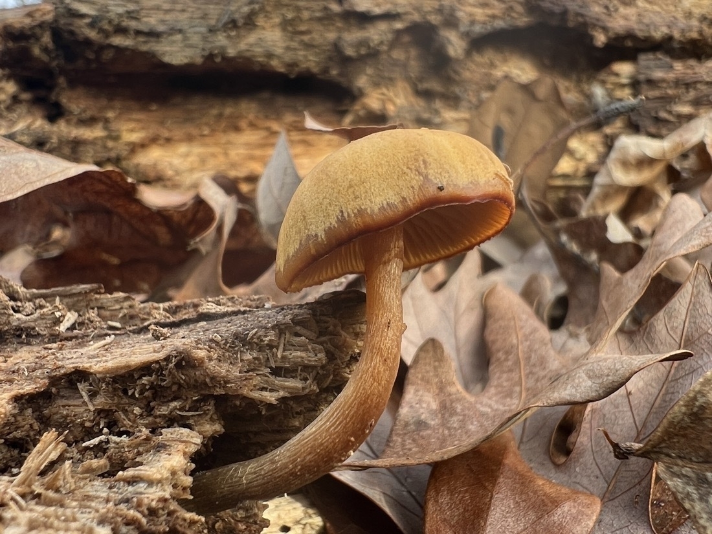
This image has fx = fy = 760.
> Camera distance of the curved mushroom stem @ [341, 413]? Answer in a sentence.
It's about 117 millimeters away.
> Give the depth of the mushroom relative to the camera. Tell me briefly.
Around 123 millimeters.
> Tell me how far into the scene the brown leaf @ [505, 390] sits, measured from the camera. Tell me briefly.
Estimated at 133 millimeters.
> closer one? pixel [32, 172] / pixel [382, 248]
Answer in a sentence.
Pixel [382, 248] is in front.
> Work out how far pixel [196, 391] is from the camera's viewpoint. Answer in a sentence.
I'd say 114 millimeters.
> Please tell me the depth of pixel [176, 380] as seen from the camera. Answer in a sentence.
Its depth is about 113 millimeters.
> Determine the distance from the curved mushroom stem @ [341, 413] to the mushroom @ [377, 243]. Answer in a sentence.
My estimate is 28 millimeters.
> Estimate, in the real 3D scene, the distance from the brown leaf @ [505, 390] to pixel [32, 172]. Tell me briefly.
100 millimeters
